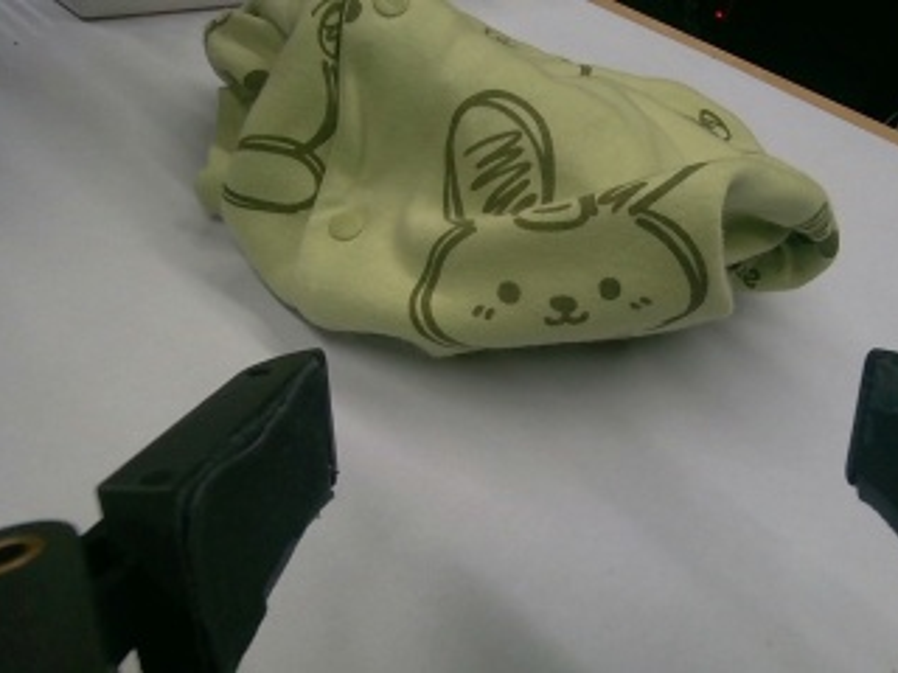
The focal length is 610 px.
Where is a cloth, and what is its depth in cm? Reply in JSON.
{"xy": [509, 180], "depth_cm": 15.5}
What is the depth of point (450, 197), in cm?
16.0
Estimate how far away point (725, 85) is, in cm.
39.7
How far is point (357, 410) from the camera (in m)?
0.159
